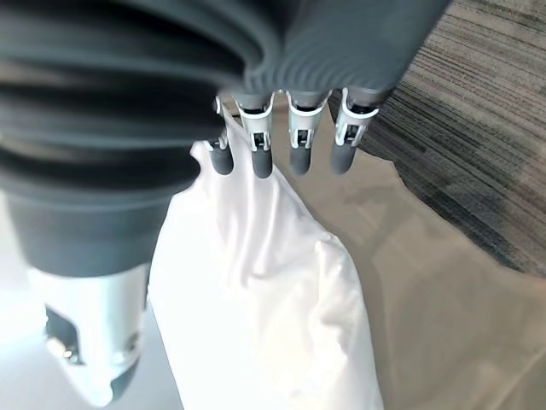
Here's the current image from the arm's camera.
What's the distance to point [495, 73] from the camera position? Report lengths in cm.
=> Roughly 49.5cm.
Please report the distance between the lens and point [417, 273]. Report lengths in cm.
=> It's about 33.2cm away.
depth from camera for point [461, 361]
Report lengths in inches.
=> Point [461, 361] sits about 10.4in away.
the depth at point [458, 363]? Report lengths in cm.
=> 26.4cm, roughly.
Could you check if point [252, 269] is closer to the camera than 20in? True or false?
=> true
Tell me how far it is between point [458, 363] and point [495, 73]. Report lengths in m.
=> 0.530m
